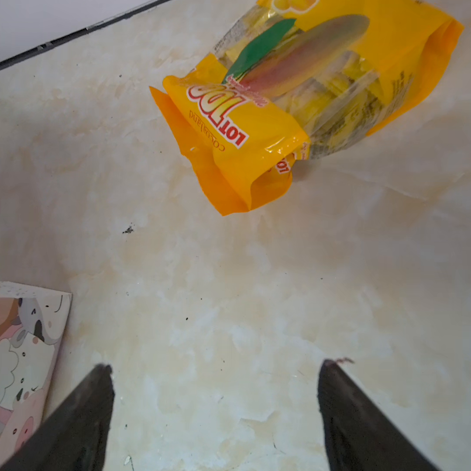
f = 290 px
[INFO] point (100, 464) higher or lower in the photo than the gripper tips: lower
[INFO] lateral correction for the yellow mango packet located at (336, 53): right 3.1 inches
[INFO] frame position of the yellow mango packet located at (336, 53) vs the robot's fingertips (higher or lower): higher
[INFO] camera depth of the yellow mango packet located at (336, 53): 7.1 inches
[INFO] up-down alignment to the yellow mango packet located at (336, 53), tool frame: up 3.4 inches
